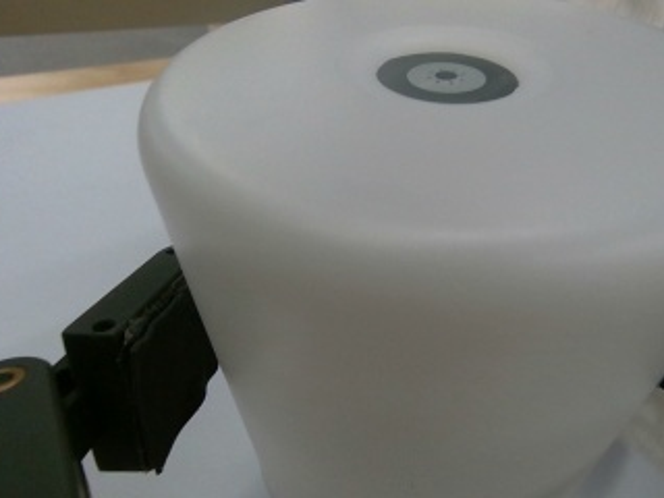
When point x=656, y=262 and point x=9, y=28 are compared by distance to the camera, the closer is point x=656, y=262.
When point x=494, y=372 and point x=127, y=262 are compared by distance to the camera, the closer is point x=494, y=372.
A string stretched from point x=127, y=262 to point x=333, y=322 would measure 0.197 m.
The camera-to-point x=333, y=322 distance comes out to 0.053 m.
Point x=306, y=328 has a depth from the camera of 0.056 m.
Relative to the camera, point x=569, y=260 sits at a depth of 0.046 m.
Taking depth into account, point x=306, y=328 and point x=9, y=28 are 1.633 m apart.
